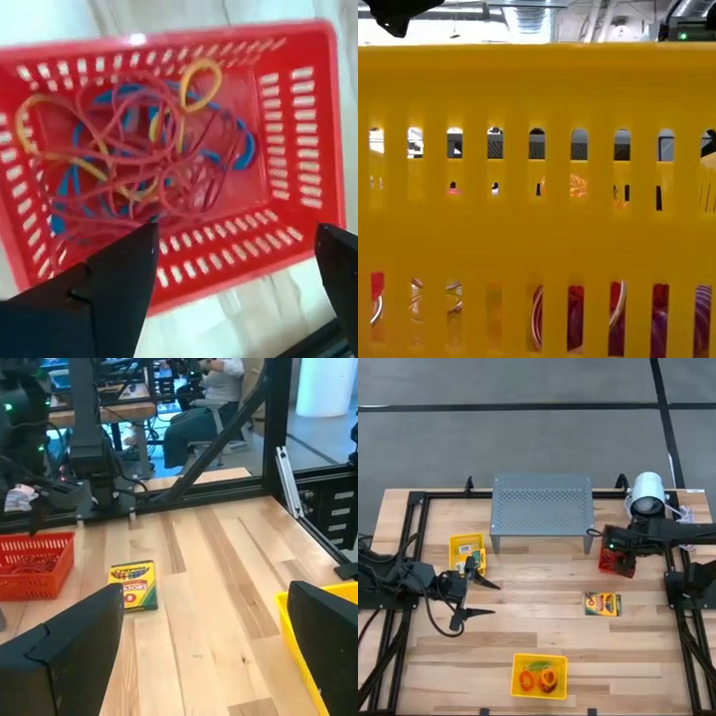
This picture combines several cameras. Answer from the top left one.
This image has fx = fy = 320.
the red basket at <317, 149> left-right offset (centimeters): right 5
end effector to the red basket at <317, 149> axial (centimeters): 7
